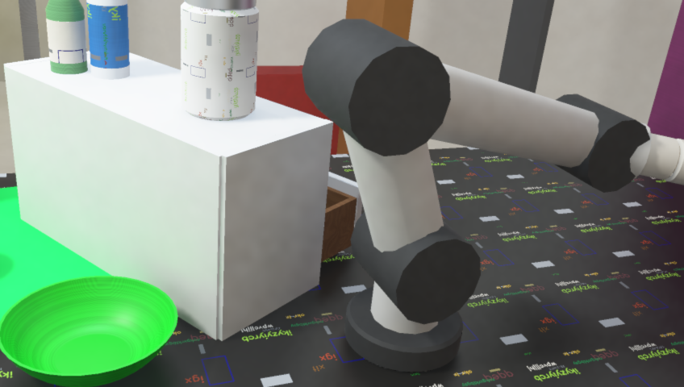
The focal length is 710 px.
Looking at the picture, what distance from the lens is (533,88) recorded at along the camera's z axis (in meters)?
2.606

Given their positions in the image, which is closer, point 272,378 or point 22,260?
point 272,378

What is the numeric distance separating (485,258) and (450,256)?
0.325 metres

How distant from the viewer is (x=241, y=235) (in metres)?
0.804

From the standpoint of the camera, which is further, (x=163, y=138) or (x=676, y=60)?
(x=676, y=60)

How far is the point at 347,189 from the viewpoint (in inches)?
40.47

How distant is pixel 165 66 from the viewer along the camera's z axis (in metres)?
1.034

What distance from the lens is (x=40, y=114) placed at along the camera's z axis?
943mm

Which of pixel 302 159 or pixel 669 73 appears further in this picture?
pixel 669 73

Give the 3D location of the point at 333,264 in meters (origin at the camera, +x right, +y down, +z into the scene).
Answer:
(-0.012, 0.103, 1.024)

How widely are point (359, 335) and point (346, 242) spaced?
0.232 metres

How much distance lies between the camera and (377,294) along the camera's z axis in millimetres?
832

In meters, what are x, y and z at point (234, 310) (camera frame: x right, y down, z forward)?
(-0.127, 0.138, 0.839)

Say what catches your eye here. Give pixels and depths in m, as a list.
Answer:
- bowl (88,330): 0.827 m

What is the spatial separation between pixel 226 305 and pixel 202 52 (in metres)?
0.290

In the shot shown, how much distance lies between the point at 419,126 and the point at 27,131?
58.7 cm

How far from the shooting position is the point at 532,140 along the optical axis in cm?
86.1

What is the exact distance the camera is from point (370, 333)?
821 millimetres
